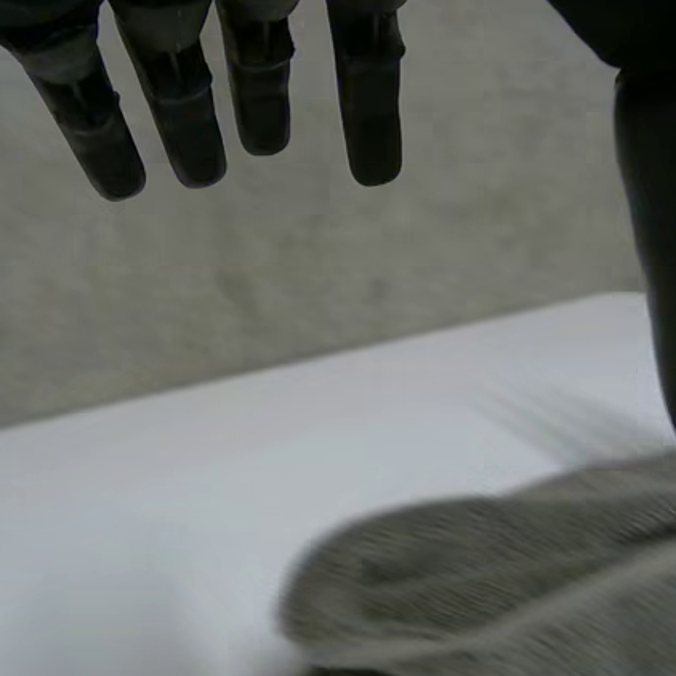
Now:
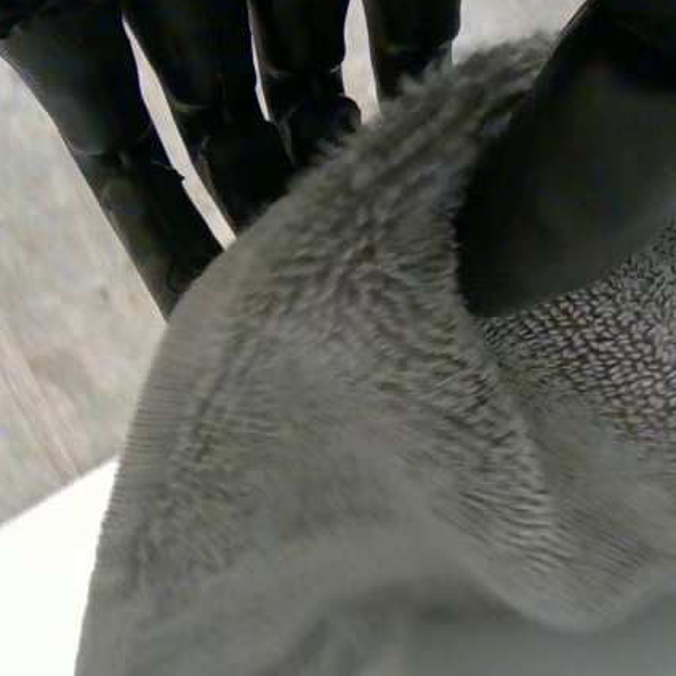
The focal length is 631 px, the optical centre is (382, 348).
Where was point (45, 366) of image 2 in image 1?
[228, 282]
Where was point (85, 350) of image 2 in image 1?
[261, 278]
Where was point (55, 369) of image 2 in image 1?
[234, 286]
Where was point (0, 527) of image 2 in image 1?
[157, 394]
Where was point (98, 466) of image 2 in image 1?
[241, 374]
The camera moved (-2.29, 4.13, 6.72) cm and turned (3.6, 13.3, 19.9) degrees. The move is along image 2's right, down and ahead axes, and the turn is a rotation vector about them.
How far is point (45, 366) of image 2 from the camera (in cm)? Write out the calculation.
Same point in image 1: (228, 282)
Lens distortion: small
Corrected for the turn = (228, 282) rotated by (-3.6, -13.3, -19.9) degrees = (56, 405)
Shift in y = 405 − 366 = 39 px
Pixels from centre = 405 − 348 = 57 px
Depth = (focal length × move down − pixels from centre × move ahead) ÷ shift = (631 × 4.13 − 57 × 6.72) ÷ 39 = (2606.03 − 383.04) ÷ 39 = 2222.99 ÷ 39 = 57.0 cm
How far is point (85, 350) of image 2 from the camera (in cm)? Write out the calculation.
Same point in image 1: (261, 278)
Lens distortion: small
Corrected for the turn = (261, 278) rotated by (-3.6, -13.3, -19.9) degrees = (91, 389)
Shift in y = 389 − 350 = 39 px
Pixels from centre = 389 − 348 = 41 px
Depth = (focal length × move down − pixels from centre × move ahead) ÷ shift = (631 × 4.13 − 41 × 6.72) ÷ 39 = (2606.03 − 275.52) ÷ 39 = 2330.51 ÷ 39 = 59.8 cm
